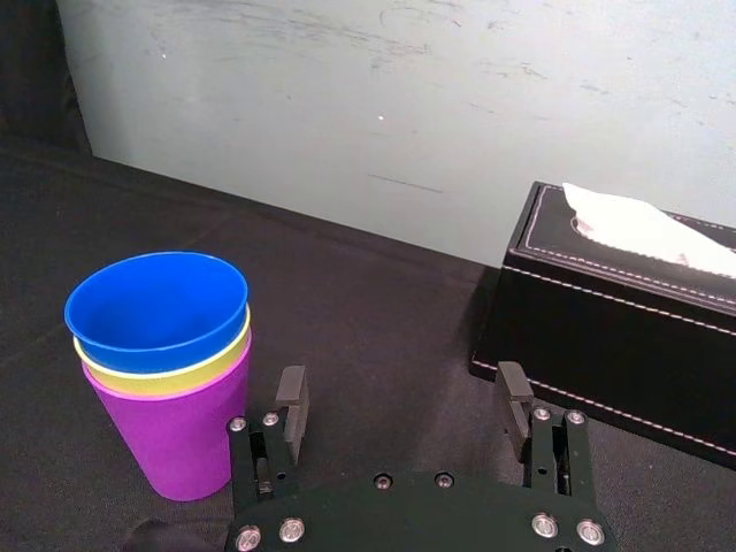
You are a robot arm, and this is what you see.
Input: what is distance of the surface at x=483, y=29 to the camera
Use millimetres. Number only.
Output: 548
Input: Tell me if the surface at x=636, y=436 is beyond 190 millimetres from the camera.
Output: Yes.
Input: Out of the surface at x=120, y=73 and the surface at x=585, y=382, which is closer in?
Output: surface at x=585, y=382
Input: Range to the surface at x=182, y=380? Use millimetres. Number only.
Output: 155
